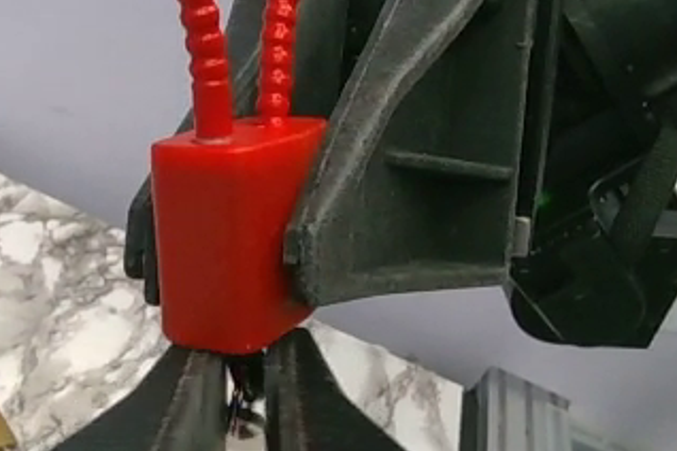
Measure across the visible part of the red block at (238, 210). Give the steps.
True size ≈ 3.5 cm
Endpoints: (238, 122), (238, 354)
Size in the image = 354 - 122 = 232 px
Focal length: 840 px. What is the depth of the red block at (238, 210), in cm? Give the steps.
Distance from the camera = focal length × true size / size in the image = 840 × 3.5 / 232 = 12.7 cm
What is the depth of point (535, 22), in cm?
18.4
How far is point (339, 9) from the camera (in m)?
0.193
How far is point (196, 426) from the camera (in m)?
0.099
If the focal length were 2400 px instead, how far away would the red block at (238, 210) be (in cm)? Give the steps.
Distance from the camera = focal length × true size / size in the image = 2400 × 3.5 / 232 = 36.2 cm
